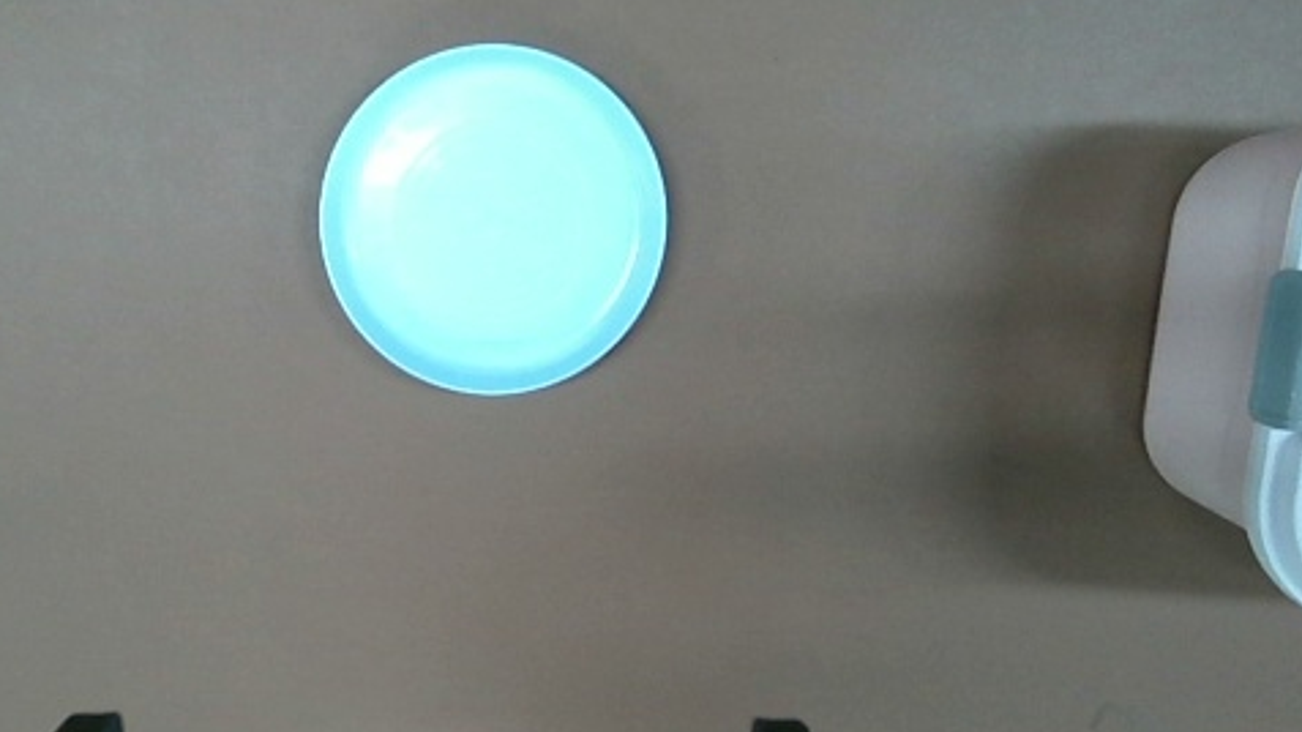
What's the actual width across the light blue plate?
Approximately 0.184 meters

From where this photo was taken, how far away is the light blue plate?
Approximately 0.576 meters

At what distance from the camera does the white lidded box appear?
Approximately 0.426 meters

